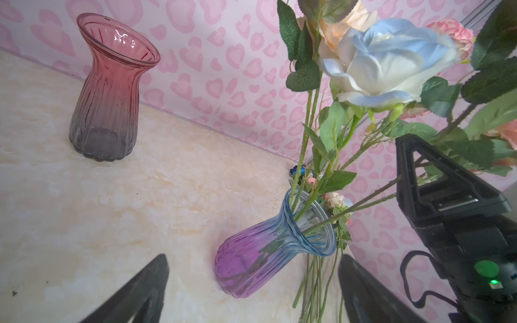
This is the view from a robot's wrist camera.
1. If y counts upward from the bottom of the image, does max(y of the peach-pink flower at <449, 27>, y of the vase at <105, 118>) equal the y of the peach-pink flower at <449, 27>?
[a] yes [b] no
[a]
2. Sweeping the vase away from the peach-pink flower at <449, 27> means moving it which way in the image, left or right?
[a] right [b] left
[b]
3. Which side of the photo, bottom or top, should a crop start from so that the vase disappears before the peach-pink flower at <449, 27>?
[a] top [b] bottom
[b]
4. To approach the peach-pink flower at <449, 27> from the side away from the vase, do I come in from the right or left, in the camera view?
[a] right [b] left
[a]
